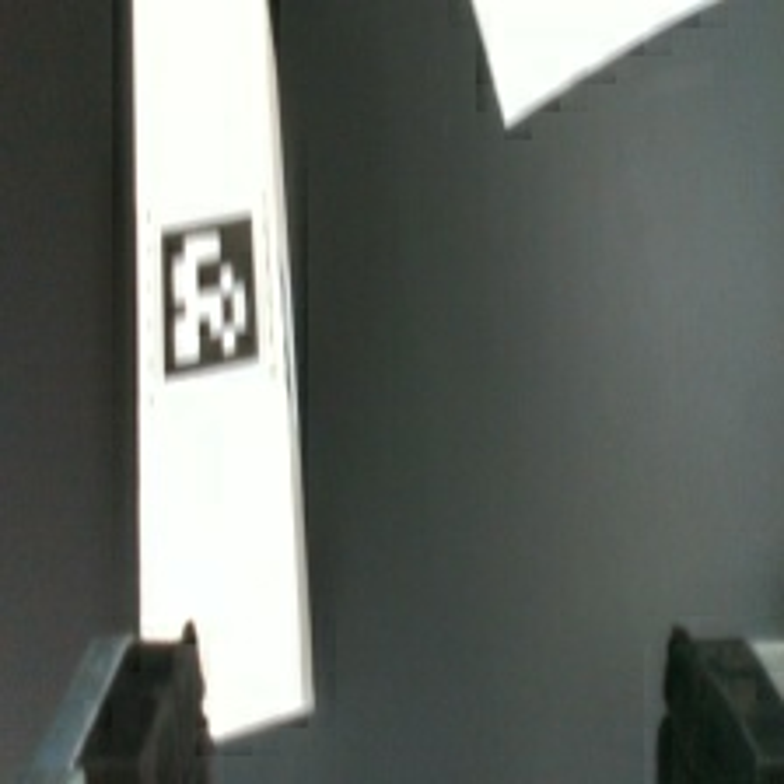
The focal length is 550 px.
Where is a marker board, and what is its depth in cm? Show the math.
Position in the image: (222, 544)
Edges: (138, 371), (292, 363)
Size in pixels = √((292 - 138)² + (371 - 363)²) = 154 px
True size ≈ 3.3 cm
Distance from the camera = focal length · true size / size in pixels = 550 · 3.3 / 154 = 11.8 cm
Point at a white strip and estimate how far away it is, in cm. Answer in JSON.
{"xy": [537, 50], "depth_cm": 17.6}
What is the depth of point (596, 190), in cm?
16.9
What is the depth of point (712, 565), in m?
0.151
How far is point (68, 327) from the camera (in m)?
0.152
